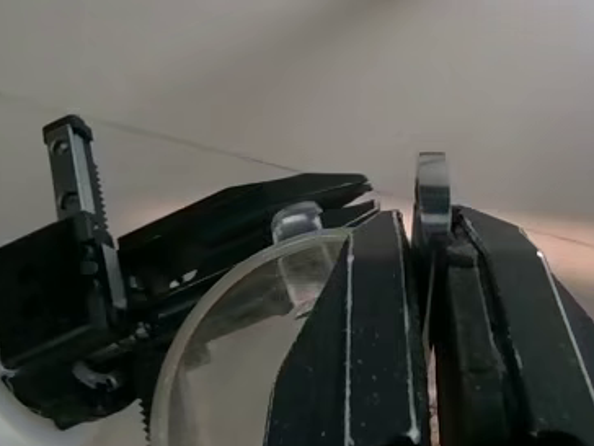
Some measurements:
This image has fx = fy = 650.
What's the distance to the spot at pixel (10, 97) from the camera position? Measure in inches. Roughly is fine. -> 20 inches
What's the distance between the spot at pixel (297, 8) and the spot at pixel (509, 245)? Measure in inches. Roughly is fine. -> 15 inches
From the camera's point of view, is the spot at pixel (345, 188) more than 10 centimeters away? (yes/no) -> yes
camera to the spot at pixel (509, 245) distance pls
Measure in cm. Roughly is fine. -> 8 centimeters
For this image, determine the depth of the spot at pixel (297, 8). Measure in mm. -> 419 millimeters
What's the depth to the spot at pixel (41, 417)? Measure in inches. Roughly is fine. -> 7 inches
